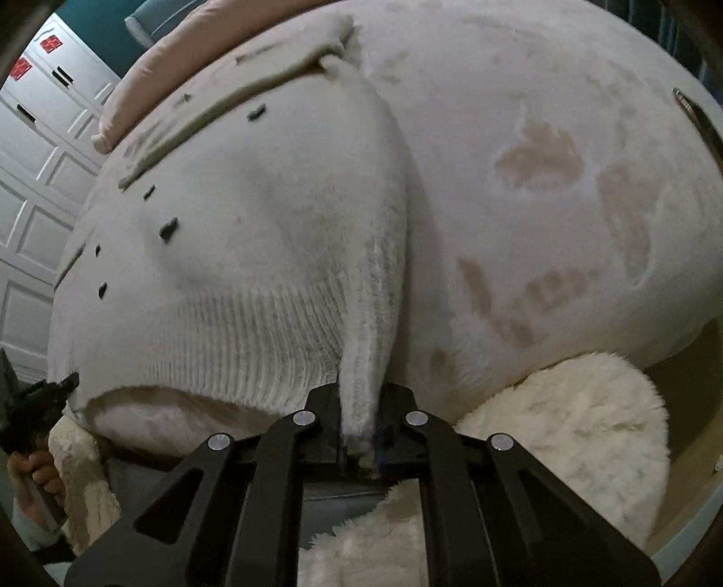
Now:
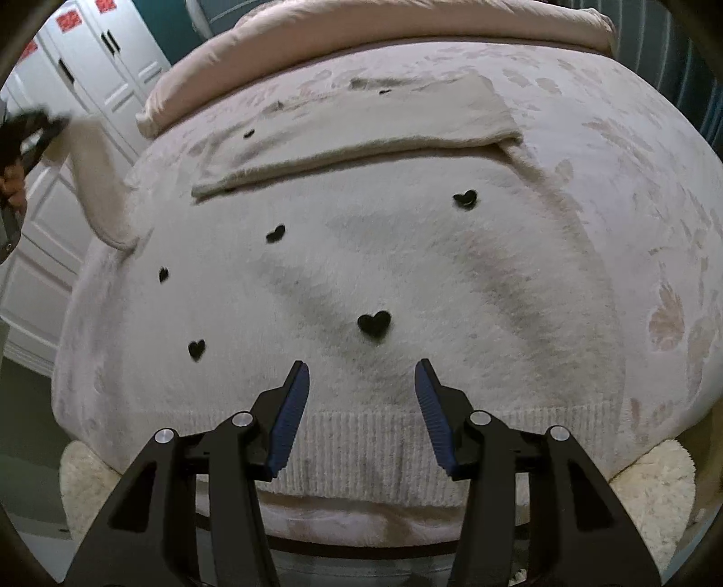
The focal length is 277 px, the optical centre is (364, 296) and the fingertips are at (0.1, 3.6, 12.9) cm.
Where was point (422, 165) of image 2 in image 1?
[251, 103]
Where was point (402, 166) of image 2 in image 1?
[237, 111]
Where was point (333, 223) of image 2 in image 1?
[184, 170]
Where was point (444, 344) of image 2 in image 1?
[214, 234]
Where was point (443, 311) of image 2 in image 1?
[218, 208]
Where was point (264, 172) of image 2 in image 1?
[155, 153]
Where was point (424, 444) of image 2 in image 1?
[200, 325]
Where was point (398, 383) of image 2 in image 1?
[182, 272]
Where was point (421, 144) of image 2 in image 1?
[254, 87]
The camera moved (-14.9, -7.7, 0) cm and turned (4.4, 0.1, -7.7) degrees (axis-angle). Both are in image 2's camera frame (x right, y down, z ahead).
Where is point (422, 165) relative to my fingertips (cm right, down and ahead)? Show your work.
In image 1: (251, 103)
Lens distortion: too large to triangulate
Depth: about 23.7 cm
Right of the camera: about 5.5 cm
Down from the camera: about -12.5 cm
From the fingertips = (right, down, depth) - fingertips = (5.5, -12.5, 23.7) - (0.1, 3.6, 12.9) = (5.4, -16.1, 10.8) cm
Is that point where the fingertips would close? no
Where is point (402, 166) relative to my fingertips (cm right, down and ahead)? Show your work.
In image 1: (237, 111)
Lens distortion: too large to triangulate
Depth: about 24.2 cm
Right of the camera: about 3.6 cm
Down from the camera: about -12.4 cm
From the fingertips = (right, down, depth) - fingertips = (3.6, -12.4, 24.2) - (0.1, 3.6, 12.9) = (3.5, -16.0, 11.3) cm
Is that point where the fingertips would close? no
